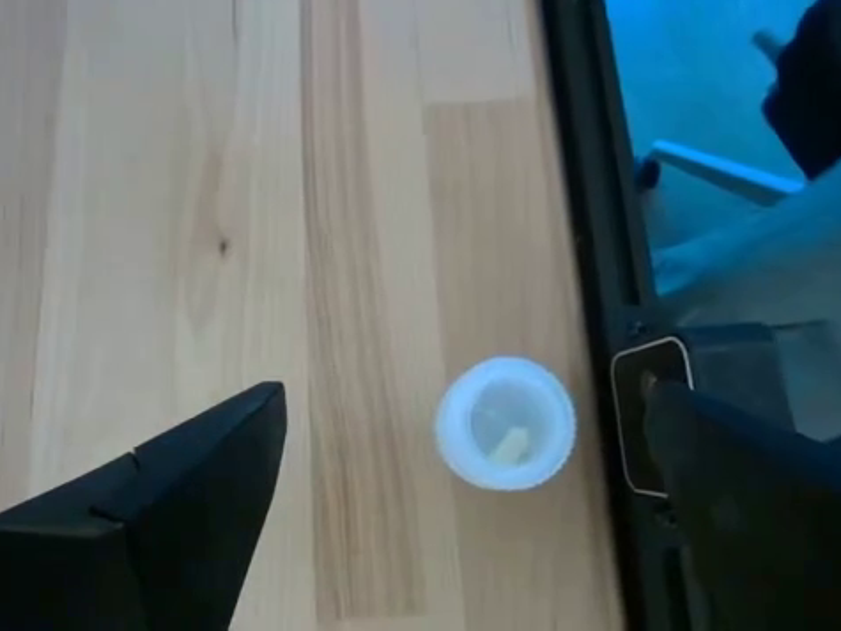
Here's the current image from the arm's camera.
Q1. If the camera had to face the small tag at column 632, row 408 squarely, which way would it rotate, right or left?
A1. Right

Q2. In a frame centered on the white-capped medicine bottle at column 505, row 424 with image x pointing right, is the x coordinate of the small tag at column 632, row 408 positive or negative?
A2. Positive

